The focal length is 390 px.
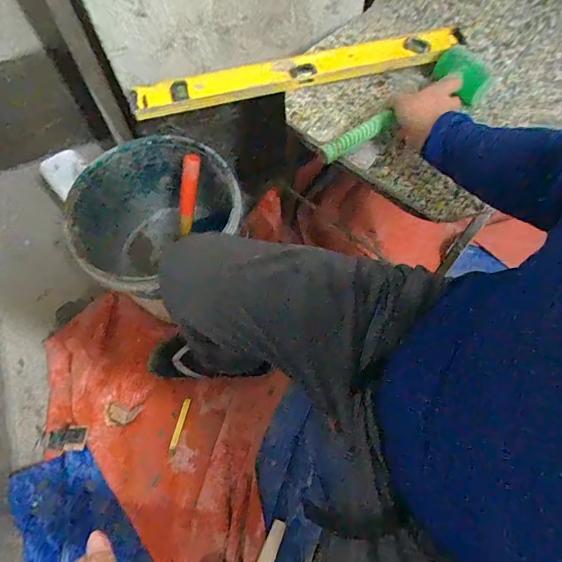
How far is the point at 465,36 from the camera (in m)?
0.73

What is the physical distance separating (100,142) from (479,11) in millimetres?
980

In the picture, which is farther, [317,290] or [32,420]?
[32,420]

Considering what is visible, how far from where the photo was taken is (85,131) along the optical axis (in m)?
1.11

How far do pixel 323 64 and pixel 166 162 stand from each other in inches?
14.00

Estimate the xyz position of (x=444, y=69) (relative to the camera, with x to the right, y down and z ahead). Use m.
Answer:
(0.307, -0.398, 0.740)

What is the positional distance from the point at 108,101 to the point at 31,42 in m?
0.22

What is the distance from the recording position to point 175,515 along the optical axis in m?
0.76

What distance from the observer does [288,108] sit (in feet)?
2.26

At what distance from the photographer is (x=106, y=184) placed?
806 millimetres

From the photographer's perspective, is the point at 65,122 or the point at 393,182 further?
the point at 65,122

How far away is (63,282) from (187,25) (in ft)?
2.30

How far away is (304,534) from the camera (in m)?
0.69

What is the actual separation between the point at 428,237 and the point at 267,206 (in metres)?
0.41

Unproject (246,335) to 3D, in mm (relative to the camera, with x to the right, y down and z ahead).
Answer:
(-72, 115, 835)

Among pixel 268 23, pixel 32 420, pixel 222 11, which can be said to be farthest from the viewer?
pixel 32 420

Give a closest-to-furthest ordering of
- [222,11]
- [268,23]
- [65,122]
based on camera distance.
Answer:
1. [222,11]
2. [268,23]
3. [65,122]

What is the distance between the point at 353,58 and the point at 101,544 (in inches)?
31.91

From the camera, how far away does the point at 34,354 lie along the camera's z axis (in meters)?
0.93

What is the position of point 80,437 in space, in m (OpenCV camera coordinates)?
(-0.404, 0.316, 0.795)

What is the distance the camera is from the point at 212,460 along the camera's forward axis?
0.81 metres

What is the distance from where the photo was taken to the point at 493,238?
660 millimetres

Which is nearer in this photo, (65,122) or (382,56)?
(382,56)
